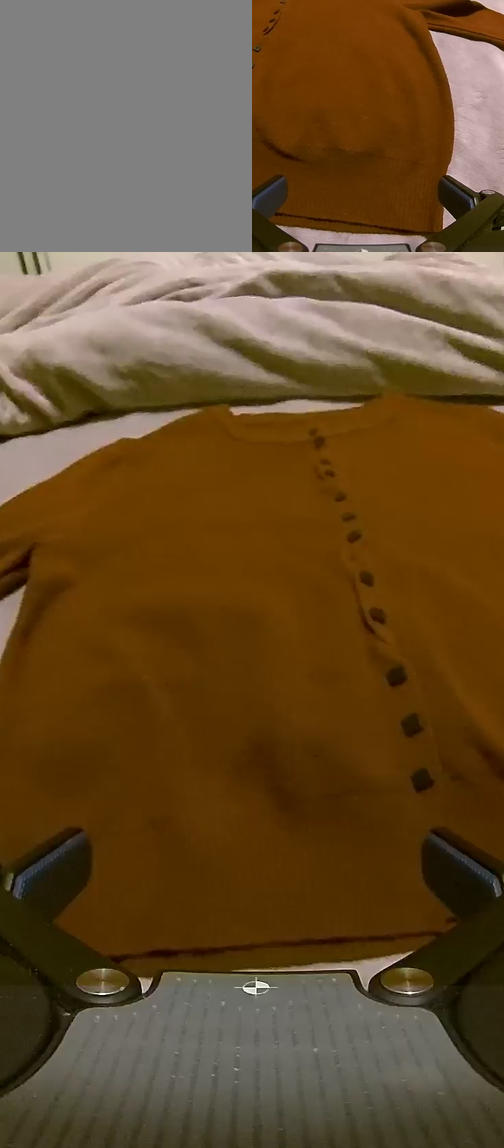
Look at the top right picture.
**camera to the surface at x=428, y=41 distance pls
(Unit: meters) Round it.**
~0.30 m

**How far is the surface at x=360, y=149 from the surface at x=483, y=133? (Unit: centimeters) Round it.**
~14 cm

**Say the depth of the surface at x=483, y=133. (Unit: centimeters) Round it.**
~25 cm

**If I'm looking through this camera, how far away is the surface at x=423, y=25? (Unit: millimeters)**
~317 mm

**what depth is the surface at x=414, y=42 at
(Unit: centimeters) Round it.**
~31 cm

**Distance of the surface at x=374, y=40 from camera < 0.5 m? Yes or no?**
yes

